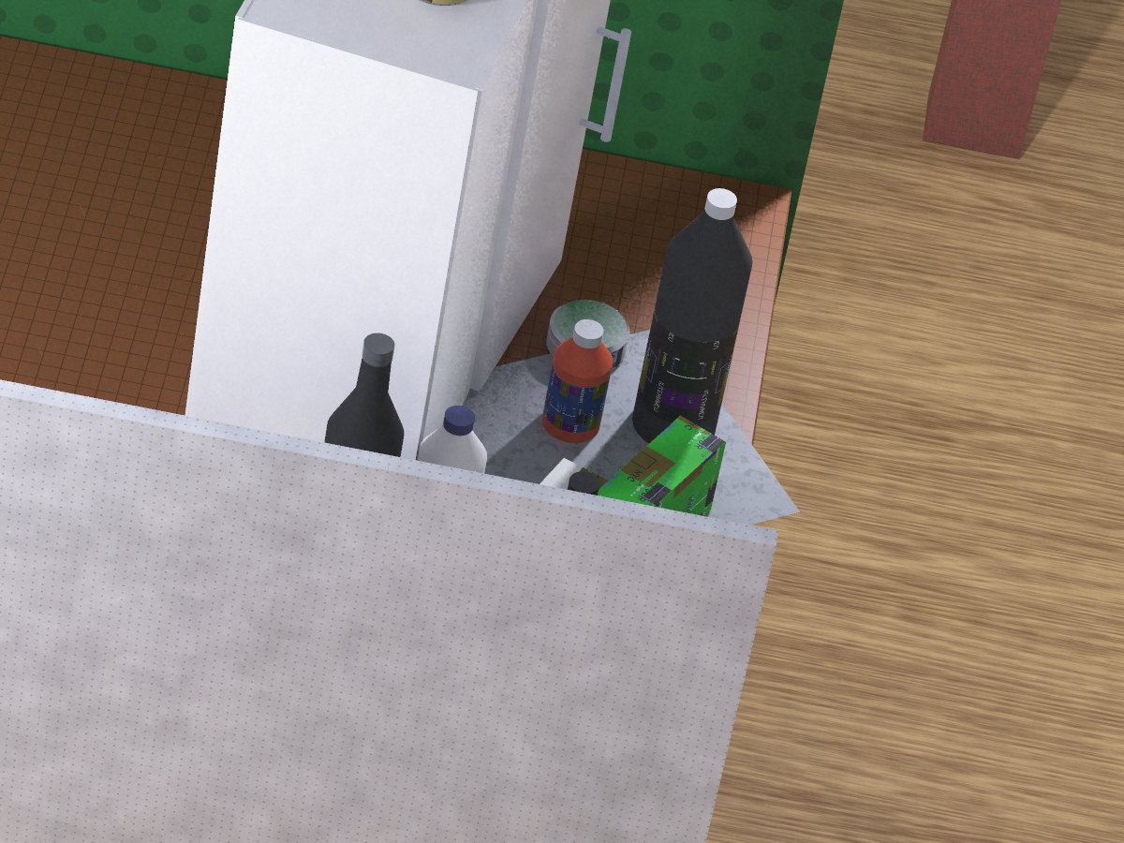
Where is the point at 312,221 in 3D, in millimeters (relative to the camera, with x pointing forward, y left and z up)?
(5030, 242, 194)

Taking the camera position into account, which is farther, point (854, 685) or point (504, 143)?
point (854, 685)

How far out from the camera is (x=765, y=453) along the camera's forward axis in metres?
6.303

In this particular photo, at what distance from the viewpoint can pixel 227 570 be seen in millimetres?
4772

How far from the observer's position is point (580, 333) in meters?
5.288

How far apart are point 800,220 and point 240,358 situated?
1601mm

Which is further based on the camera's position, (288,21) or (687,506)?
(687,506)

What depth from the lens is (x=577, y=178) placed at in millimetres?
5673

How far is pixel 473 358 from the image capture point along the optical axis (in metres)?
5.356

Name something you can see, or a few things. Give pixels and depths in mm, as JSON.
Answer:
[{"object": "bottle", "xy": [578, 385], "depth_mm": 5308}]

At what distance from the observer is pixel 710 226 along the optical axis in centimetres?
520.3

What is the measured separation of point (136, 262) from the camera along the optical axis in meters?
5.470

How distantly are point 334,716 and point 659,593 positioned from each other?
36.3cm

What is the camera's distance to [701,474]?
523.8cm

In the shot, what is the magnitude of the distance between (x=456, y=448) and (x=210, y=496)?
0.465 meters

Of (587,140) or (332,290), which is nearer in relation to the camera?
(332,290)

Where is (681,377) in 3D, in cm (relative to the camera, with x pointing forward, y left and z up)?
(530.3, -12.2, 4.5)

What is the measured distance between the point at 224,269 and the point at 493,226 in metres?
0.287
